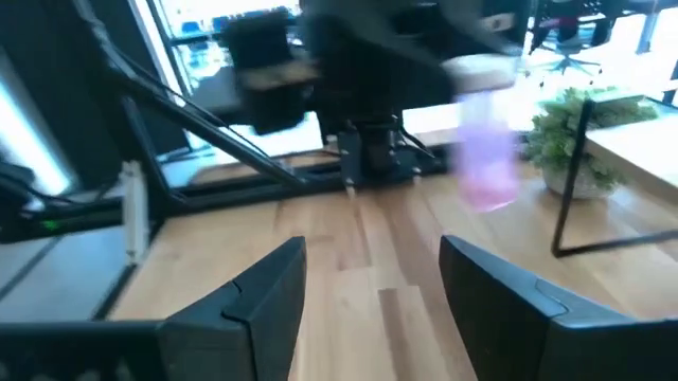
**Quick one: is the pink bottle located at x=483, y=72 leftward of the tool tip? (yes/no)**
no

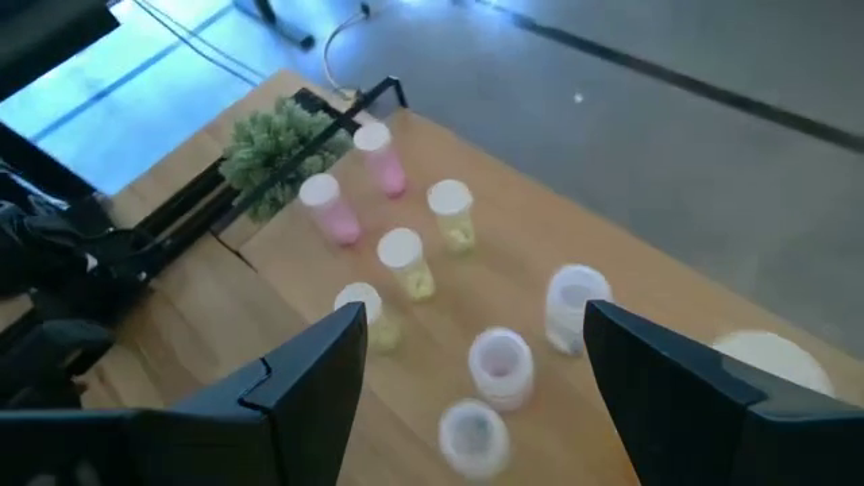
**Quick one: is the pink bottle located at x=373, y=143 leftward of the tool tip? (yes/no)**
yes

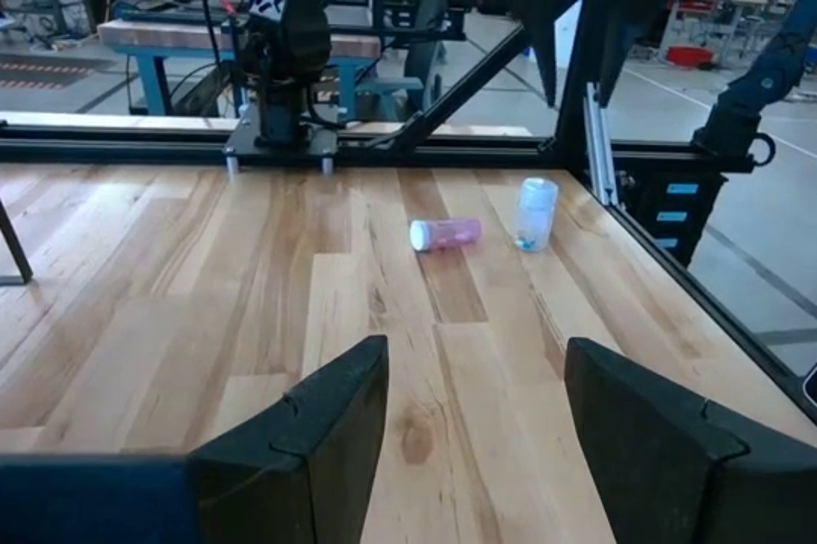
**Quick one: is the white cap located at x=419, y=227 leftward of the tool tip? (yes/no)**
yes

